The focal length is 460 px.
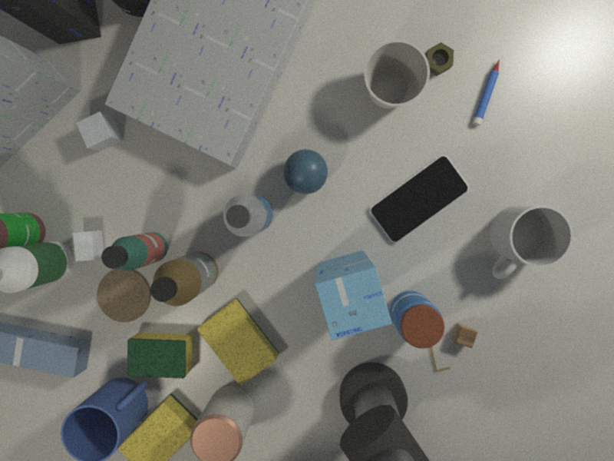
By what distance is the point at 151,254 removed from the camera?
0.672 metres

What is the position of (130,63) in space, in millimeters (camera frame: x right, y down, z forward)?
(-256, -242, 670)

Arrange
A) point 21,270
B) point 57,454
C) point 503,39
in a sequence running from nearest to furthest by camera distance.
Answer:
1. point 21,270
2. point 503,39
3. point 57,454

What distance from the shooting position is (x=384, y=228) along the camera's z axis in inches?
28.13

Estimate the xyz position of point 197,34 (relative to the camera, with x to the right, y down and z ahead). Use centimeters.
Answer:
(-15.7, -28.1, 66.4)

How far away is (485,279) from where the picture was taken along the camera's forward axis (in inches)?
28.36

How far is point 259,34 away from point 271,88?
0.077 m

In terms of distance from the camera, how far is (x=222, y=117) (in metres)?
0.669

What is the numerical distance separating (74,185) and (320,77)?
427 mm

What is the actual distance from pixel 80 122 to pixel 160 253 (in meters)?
0.229

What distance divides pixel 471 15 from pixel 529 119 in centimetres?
18.0

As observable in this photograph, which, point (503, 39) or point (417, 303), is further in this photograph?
point (503, 39)

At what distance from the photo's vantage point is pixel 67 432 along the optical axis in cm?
66.6

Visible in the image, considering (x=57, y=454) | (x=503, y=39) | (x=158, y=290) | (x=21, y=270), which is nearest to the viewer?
(x=158, y=290)

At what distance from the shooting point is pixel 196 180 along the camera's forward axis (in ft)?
2.400

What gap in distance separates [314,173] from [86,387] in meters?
0.514

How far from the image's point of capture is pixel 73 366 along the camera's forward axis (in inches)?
28.16

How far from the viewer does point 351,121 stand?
71.6 cm

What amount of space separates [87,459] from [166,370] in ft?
0.513

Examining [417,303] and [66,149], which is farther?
[66,149]

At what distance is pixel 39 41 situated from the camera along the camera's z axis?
730 mm

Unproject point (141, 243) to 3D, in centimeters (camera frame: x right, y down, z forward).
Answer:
(-23.1, 1.9, 64.5)

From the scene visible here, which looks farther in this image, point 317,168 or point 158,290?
point 317,168
